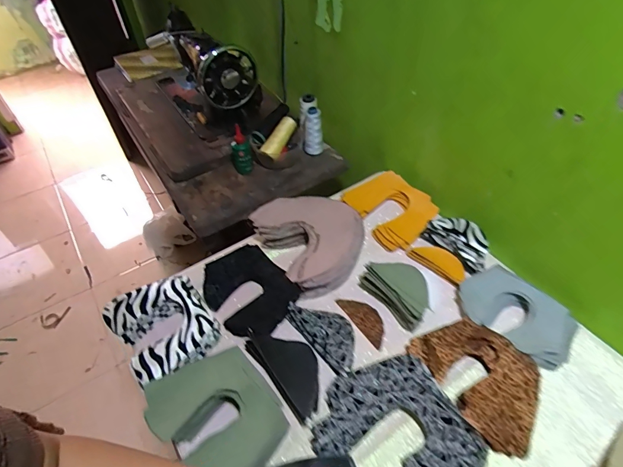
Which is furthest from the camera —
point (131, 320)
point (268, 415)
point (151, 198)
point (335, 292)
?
point (151, 198)

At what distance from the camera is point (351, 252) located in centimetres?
66.4

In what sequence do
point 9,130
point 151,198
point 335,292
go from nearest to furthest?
point 335,292
point 151,198
point 9,130

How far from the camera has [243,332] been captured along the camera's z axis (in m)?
0.641

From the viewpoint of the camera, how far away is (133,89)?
3.849ft

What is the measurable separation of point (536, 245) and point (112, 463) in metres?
0.630

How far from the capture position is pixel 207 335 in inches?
23.36

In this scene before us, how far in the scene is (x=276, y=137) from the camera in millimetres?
890

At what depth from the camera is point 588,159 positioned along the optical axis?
505 millimetres

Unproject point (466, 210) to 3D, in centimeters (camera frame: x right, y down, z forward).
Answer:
(28.6, -4.3, 72.2)

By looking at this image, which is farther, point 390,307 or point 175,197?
point 175,197

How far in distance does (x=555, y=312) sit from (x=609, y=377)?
10.6 centimetres

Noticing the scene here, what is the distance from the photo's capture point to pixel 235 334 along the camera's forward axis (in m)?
0.643

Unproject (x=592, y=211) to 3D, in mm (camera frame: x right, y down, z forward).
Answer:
(383, -30, 532)

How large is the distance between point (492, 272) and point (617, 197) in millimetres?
209

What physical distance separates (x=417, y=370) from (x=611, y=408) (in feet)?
0.868

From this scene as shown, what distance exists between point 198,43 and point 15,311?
1350mm

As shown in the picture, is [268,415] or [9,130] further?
[9,130]

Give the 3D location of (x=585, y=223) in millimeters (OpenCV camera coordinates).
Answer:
(383, -14, 545)

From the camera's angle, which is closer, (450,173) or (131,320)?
(131,320)

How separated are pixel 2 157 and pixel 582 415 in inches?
106.93

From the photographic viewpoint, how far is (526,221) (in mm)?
617

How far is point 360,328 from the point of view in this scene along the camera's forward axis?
2.079 feet
